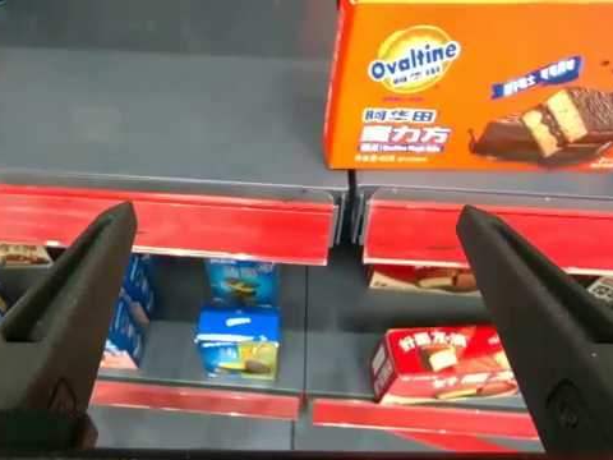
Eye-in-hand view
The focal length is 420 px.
In camera coordinates, the orange chocolate-wafer box @ [491, 83] has a depth of 21 cm.
In the depth comparison of the red edge strip @ [221, 228] and the surface at [266, 113], the closer one is the red edge strip @ [221, 228].
Between the surface at [512, 334] and the surface at [273, 244], the lens is nearest to the surface at [512, 334].
The photo places the surface at [551, 438] at a depth of 9 cm.
Comparing the surface at [552, 49] and the surface at [65, 78], the smaller distance from the camera belongs to the surface at [552, 49].
